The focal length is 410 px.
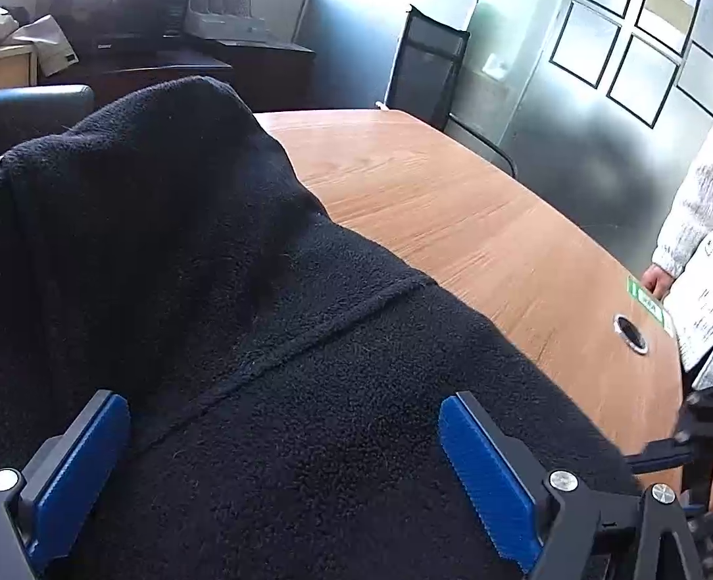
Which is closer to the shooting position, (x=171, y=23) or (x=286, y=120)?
(x=286, y=120)

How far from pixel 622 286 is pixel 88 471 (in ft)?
2.124

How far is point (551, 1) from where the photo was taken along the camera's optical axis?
1.383m

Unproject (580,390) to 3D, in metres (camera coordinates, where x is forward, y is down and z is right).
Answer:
(0.300, 0.082, 0.192)

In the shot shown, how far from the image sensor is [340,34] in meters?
1.870

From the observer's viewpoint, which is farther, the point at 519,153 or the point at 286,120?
the point at 519,153

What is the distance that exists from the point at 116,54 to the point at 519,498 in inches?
62.02

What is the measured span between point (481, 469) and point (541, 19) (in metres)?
2.058

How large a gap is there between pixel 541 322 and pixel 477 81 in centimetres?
177.8

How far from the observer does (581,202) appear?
1.664m

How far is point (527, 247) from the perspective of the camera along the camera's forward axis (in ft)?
1.522

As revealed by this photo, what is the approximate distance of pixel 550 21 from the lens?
1.431 m

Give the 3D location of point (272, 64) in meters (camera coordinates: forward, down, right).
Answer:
(1.591, -1.005, -0.340)

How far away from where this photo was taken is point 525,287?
0.386 meters

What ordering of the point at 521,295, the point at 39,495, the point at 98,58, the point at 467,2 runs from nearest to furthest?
the point at 39,495 → the point at 521,295 → the point at 98,58 → the point at 467,2

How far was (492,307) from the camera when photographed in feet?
1.106

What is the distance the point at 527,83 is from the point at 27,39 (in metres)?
1.971

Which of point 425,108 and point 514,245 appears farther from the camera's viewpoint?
point 425,108

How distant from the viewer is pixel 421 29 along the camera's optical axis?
1343 mm

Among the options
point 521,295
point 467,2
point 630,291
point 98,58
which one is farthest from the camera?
point 467,2

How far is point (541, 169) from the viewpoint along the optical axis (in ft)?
5.656

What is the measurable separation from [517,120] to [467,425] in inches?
76.36

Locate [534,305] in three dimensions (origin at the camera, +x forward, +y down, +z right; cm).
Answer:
(36.7, 1.5, 17.2)
